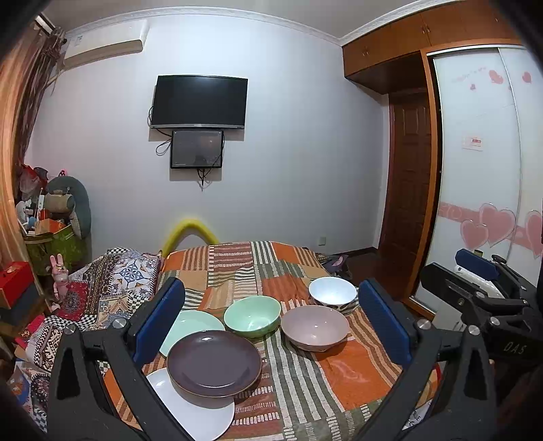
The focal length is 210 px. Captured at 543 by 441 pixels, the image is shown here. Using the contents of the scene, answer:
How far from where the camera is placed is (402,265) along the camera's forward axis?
196.6cm

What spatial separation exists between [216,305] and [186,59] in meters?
1.773

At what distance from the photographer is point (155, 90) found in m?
1.204

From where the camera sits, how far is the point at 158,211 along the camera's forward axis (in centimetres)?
145.6

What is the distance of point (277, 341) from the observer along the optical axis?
0.415m

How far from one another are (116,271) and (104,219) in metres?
0.946

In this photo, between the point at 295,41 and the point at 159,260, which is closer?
the point at 159,260

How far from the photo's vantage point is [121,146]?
1220 mm

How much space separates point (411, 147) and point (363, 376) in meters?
2.255

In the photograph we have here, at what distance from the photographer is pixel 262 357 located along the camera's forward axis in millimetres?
373

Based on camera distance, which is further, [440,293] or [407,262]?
[407,262]

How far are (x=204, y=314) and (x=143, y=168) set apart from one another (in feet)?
4.318

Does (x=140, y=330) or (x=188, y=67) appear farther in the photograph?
(x=188, y=67)

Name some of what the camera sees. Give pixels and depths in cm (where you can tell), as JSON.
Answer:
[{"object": "striped cloth", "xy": [305, 390], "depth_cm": 28.7}, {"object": "green bowl", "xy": [253, 315], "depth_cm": 51.8}, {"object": "green plate", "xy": [195, 322], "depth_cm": 48.5}, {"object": "wardrobe", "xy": [482, 163]}, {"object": "brown plate", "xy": [214, 363], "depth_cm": 35.3}, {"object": "white plate", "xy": [200, 417]}]

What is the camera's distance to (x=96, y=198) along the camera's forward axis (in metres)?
1.216

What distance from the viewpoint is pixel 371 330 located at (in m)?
0.432

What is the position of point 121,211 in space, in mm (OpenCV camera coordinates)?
(-1183, -66, 1330)

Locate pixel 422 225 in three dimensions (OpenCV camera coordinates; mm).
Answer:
(1521, 60, 1729)
